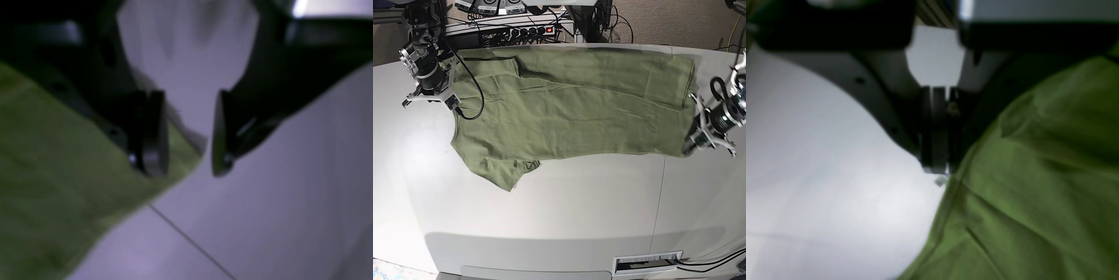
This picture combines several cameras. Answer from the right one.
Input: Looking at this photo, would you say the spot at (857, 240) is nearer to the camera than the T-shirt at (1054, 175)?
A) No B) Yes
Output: A
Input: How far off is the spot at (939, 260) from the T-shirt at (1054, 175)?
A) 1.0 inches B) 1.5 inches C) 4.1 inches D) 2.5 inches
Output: C
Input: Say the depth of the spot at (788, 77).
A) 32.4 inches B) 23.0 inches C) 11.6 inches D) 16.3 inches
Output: D
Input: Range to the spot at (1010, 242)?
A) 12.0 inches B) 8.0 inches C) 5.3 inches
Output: C
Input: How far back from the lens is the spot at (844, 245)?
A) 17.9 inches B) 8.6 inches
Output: B
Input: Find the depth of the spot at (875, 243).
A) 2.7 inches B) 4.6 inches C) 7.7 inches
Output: C
